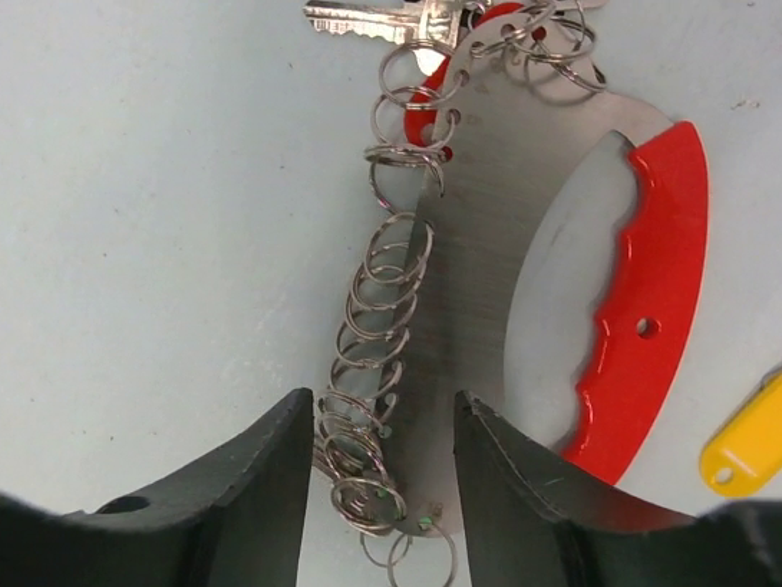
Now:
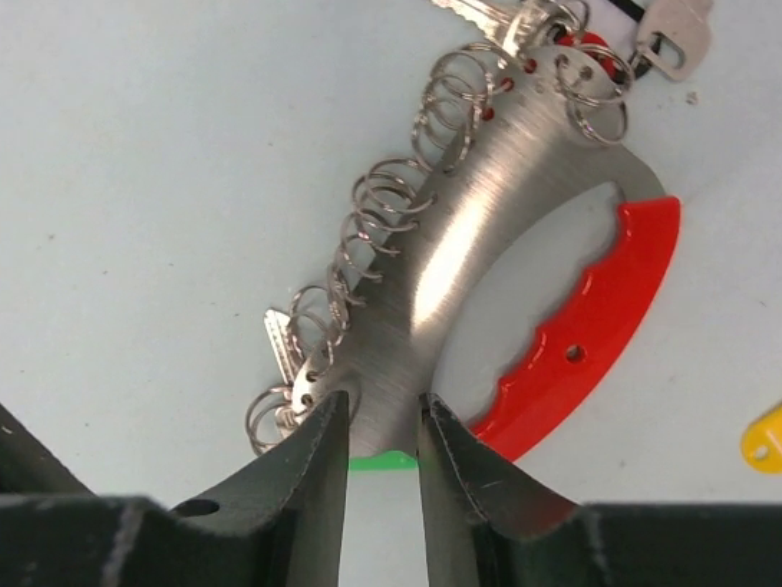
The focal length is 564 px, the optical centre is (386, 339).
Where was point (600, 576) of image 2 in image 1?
on the gripper
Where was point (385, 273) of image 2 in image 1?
moved
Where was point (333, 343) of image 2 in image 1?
moved
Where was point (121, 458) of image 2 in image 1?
out of view
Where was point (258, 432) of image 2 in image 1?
hidden
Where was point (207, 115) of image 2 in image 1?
[34, 241]
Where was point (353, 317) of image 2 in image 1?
moved
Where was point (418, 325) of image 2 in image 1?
moved
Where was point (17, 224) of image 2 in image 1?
out of view
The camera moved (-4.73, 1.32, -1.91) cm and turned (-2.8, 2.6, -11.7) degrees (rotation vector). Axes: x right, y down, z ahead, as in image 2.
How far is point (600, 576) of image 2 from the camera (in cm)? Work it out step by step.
Match in image 1: it moves with the camera, so can't triangulate
Estimated depth ≈ 3.1 cm
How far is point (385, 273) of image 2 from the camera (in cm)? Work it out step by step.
Match in image 1: it moved, so can't triangulate
Estimated depth ≈ 18.5 cm
